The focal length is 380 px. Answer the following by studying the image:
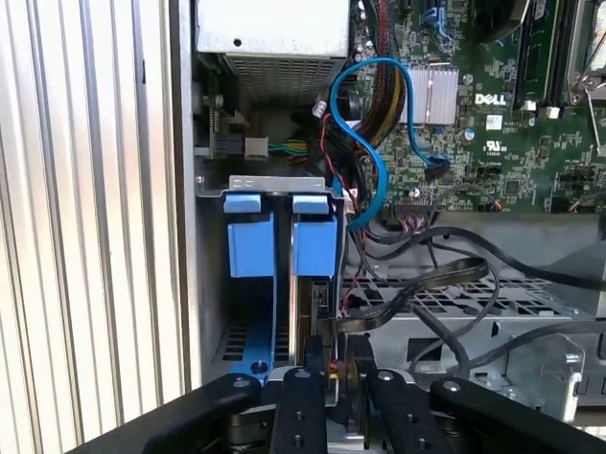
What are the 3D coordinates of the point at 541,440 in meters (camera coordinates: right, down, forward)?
(0.051, 0.045, 0.079)

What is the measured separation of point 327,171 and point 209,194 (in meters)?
0.103

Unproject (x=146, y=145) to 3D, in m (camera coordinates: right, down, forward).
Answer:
(-0.133, -0.069, 0.321)

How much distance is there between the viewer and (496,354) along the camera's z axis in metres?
0.244

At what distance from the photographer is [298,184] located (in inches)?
6.94

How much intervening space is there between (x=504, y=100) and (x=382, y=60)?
15.6 cm

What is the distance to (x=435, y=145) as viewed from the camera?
0.309m

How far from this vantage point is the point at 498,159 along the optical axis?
12.36 inches

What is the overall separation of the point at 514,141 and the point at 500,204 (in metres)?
0.053

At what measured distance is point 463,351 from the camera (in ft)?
0.815

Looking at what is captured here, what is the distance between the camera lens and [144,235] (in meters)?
0.335

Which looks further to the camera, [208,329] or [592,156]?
[592,156]

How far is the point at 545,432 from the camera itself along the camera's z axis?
0.267 feet

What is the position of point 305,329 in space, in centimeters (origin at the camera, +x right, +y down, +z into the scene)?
(0.1, 5.3, 19.4)

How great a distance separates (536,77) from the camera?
28.4cm

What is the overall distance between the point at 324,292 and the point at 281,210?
47mm

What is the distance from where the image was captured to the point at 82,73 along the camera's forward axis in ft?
1.007

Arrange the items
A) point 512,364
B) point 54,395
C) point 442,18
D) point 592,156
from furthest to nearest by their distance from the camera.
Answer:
point 54,395 > point 592,156 > point 442,18 > point 512,364

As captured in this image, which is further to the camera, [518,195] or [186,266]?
[518,195]

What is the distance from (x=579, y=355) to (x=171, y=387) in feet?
1.094

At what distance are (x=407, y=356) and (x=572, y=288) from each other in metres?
0.136

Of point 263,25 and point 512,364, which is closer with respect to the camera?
point 263,25

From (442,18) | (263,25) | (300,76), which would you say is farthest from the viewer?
(442,18)
